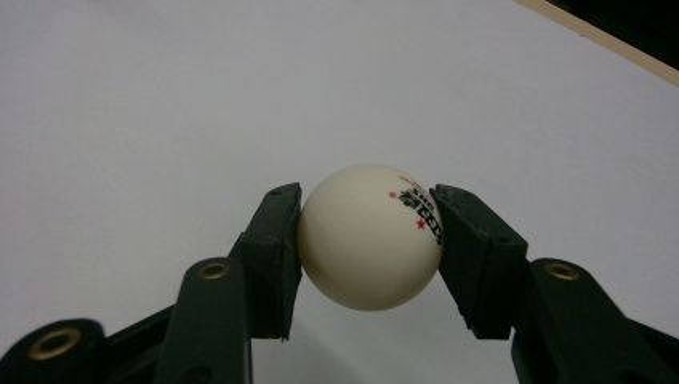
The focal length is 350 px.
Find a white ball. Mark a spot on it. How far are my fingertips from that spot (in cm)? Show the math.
Where the fingertips would meet: pixel (366, 211), depth ~ 11.2 cm
White ball: pixel (370, 228), depth ~ 7.9 cm
Ahead = object depth - fingertip depth = 7.9 - 11.2 = -3.3 cm
Right of the fingertips ~ -0.2 cm
Down from the fingertips ~ 0.2 cm
Total distance = sqrt(ahead**2 + right**2 + down**2) = sqrt((-3.3)**2 + (-0.2)**2 + 0.2**2) = 3.3 cm
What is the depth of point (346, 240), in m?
0.08
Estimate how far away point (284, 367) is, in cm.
14.6
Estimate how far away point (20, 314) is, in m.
0.14
